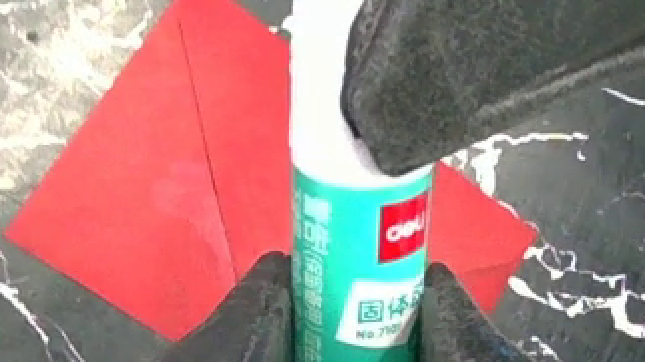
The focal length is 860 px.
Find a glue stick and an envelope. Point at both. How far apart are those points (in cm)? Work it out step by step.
Glue stick: pixel (357, 207), depth: about 11.3 cm
Envelope: pixel (152, 217), depth: about 29.4 cm
Difference in the image plane: about 7.3 cm
Depth difference = 29.4 - 11.3 = 18.1 cm
Distance = sqrt(difference in the image plane^2 + depth difference^2) = sqrt(7.3^2 + 18.1^2) = 19.5 cm
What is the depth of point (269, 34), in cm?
30.8
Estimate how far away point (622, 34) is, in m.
0.10
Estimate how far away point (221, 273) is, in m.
0.30
